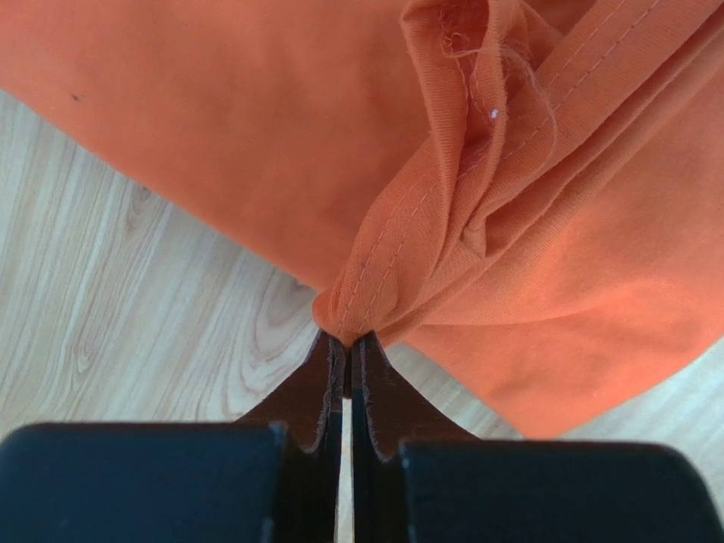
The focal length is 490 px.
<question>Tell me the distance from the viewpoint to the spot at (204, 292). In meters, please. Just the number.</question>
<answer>0.20</answer>
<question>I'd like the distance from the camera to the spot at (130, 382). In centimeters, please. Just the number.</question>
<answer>21</answer>
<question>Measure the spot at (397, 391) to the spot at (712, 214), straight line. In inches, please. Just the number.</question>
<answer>6</answer>
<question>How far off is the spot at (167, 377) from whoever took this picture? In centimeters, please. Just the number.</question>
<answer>21</answer>
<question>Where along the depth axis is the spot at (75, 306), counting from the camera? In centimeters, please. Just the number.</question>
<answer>20</answer>
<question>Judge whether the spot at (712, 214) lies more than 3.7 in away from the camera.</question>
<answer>Yes.</answer>
